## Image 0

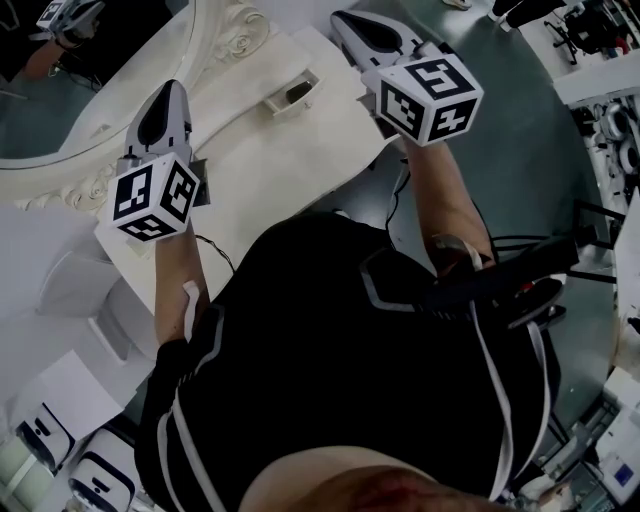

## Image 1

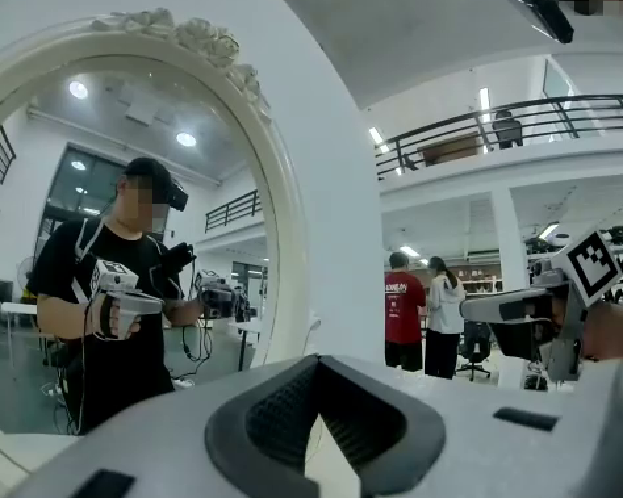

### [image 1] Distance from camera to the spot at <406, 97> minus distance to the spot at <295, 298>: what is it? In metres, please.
2.94

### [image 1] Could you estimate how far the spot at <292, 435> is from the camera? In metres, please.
0.07

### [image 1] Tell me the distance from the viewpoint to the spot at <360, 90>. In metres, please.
3.32

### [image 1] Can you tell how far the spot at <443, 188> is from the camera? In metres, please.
2.23

